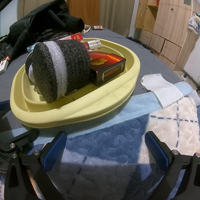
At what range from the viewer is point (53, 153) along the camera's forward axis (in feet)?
0.231

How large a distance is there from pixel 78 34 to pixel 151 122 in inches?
10.86

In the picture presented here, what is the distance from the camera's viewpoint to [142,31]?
5.486 feet

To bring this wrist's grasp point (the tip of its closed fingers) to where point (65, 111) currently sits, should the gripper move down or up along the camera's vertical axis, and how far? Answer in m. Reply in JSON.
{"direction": "up", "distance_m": 0.034}

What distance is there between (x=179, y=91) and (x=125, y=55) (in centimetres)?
13.4

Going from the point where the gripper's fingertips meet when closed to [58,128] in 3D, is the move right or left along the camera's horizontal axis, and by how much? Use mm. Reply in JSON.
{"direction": "left", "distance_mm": 59}

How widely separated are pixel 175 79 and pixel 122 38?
316 millimetres

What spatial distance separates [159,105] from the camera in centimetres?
12.7

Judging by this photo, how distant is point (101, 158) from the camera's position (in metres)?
0.088

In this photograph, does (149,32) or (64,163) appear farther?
(149,32)

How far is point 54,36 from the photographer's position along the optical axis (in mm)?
361

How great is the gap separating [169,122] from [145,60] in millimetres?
217

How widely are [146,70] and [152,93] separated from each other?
0.100m

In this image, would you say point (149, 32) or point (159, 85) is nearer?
point (159, 85)

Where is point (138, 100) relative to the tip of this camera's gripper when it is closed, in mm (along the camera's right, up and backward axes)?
(51, 44, -9)

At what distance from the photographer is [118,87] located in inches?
4.30

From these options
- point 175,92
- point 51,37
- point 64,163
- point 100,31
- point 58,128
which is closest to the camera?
point 64,163

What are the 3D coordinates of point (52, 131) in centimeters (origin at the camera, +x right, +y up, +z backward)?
(-5.9, -3.8, -10.6)

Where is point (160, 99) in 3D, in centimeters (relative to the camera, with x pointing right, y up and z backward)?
(9.7, 0.2, -13.5)

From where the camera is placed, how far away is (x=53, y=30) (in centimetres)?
34.3

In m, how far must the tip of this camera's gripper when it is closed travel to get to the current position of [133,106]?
0.053

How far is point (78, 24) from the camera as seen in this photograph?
0.353 metres

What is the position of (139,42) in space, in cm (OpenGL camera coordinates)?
(85.2, 128.9, -172.5)

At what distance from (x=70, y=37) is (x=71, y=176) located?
0.299m

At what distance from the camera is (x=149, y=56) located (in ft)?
0.916

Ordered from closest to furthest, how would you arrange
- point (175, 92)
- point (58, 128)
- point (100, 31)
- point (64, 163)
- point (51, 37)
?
point (64, 163)
point (58, 128)
point (175, 92)
point (51, 37)
point (100, 31)

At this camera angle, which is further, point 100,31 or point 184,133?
point 100,31
